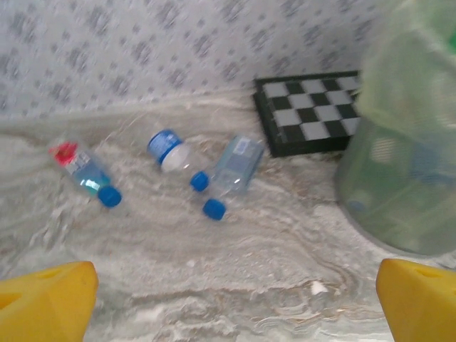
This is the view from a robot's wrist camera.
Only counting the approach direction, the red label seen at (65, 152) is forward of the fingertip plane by 13 in.
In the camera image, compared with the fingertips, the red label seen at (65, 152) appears higher.
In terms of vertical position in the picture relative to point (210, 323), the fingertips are further up.
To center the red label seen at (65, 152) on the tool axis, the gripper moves 10 in left and 4 in down.
